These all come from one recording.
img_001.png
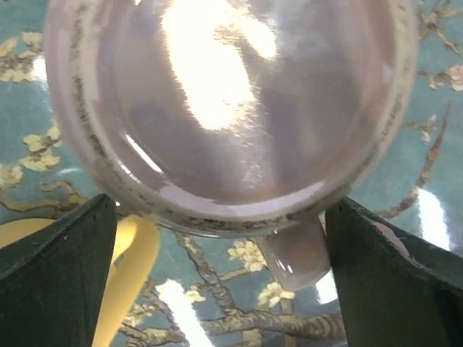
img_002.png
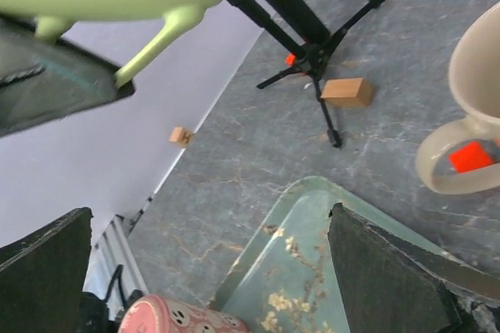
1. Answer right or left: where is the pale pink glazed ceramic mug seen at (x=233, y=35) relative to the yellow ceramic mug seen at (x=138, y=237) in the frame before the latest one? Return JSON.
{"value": "right"}
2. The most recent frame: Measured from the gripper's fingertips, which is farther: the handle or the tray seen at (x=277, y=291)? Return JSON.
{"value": "tray"}
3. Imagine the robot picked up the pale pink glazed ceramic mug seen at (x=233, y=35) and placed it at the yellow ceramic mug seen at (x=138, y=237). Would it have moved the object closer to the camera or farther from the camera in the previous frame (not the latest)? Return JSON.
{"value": "farther"}
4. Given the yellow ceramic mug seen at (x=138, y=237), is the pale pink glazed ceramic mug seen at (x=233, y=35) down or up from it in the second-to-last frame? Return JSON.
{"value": "up"}
